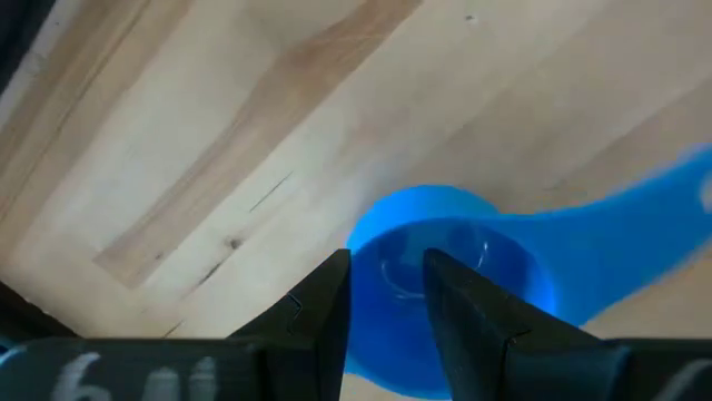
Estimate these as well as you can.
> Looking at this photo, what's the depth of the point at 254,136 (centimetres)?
Approximately 14.7 centimetres.
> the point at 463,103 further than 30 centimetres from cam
No.
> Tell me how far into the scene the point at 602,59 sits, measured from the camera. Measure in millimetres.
Approximately 126 millimetres.
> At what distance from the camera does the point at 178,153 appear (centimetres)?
Approximately 15.3 centimetres.
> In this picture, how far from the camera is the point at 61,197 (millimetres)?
Approximately 166 millimetres.
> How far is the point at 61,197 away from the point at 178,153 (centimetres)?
Approximately 6.6 centimetres.
